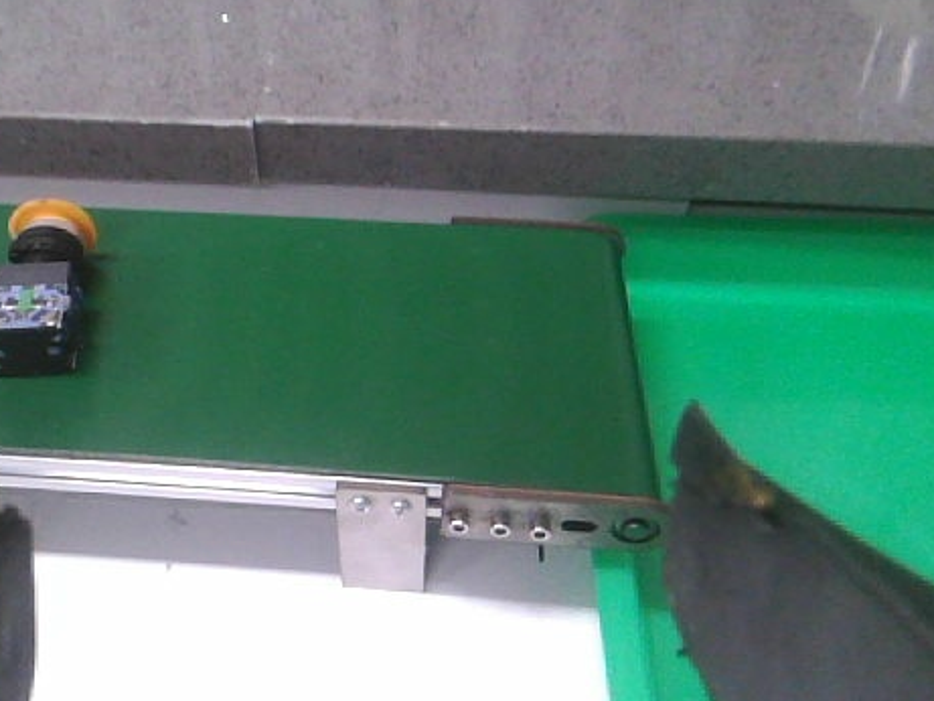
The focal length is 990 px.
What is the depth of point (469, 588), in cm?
40.8
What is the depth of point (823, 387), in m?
0.478
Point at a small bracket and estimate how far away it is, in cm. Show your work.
Position in the image: (377, 519)
Edge pixels: (339, 536), (426, 536)
Span in the image = 426 − 339 = 87 px
Real span ≈ 3.3 cm
Distance from the camera = focal length × real span / span in the image = 990 × 3.3 / 87 = 37.6 cm
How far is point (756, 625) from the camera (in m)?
0.094
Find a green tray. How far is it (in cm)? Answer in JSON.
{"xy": [819, 337], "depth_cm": 50.3}
